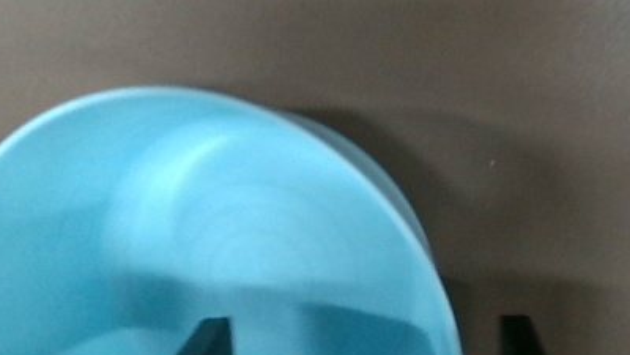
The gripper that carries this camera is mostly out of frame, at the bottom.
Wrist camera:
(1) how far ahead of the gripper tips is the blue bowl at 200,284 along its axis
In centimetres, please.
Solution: 1.1 centimetres
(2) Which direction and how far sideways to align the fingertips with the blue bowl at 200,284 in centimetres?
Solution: 4.8 centimetres left
